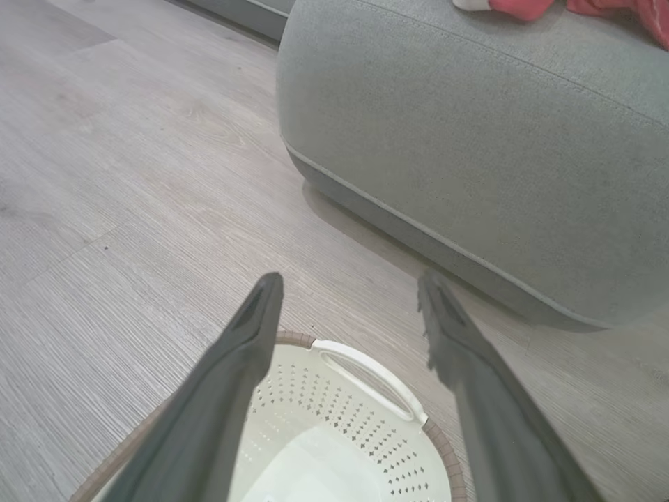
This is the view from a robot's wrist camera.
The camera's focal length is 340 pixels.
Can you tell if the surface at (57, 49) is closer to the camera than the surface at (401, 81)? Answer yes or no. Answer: no
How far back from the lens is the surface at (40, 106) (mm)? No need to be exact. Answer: roughly 748 mm
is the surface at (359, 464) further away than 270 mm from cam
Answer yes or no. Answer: yes
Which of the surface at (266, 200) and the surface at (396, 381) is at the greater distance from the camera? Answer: the surface at (266, 200)
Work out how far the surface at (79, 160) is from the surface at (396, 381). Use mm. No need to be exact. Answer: roughly 712 mm
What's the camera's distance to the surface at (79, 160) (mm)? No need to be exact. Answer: roughly 663 mm
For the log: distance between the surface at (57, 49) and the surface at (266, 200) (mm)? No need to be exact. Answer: roughly 790 mm
